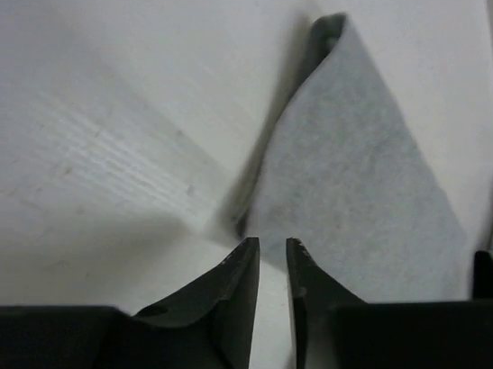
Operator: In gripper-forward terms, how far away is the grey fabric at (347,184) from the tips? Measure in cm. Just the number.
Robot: 8.8
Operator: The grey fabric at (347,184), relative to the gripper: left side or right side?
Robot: right
